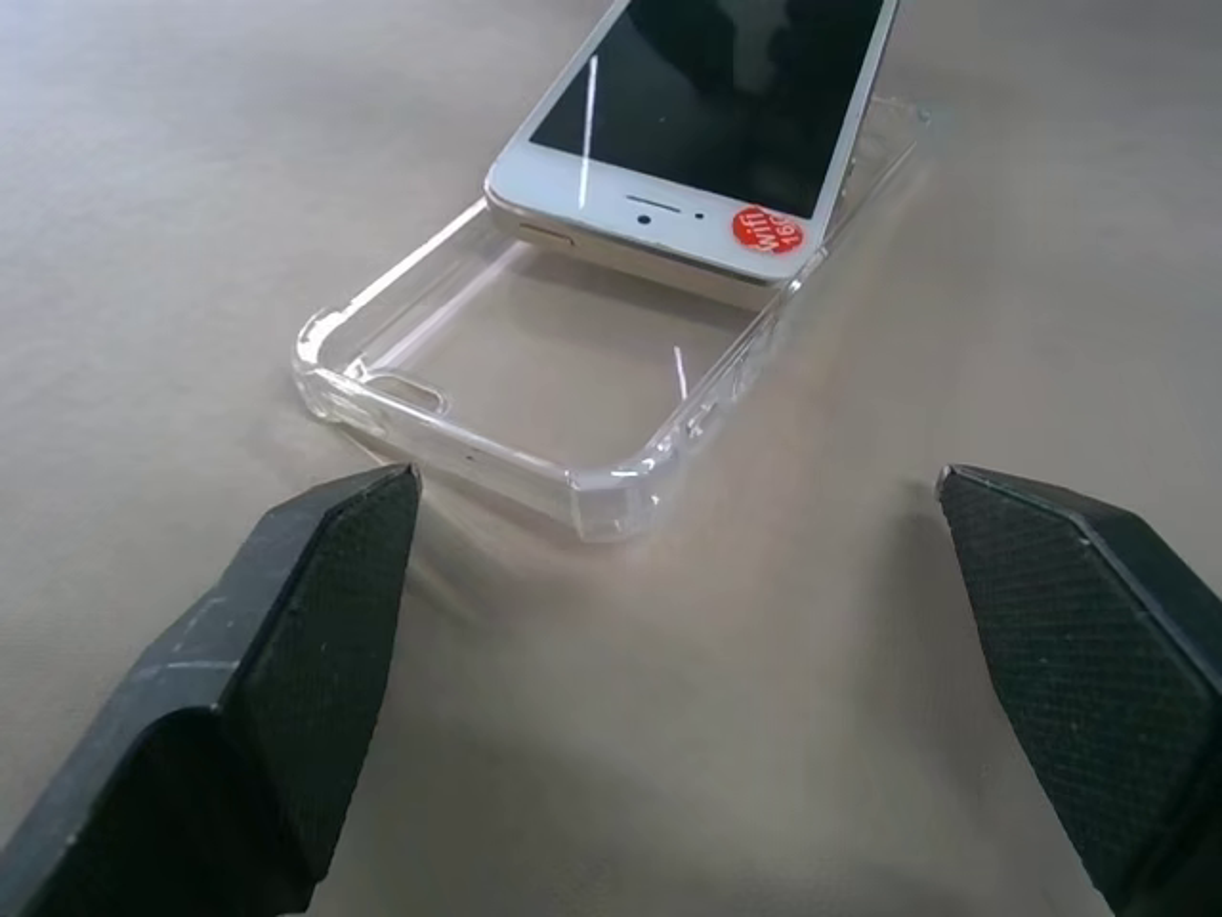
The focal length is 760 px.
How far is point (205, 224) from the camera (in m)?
0.14
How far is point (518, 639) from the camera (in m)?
0.10
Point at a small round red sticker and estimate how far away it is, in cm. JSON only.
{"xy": [766, 232], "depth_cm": 12.3}
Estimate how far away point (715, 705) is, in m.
0.09
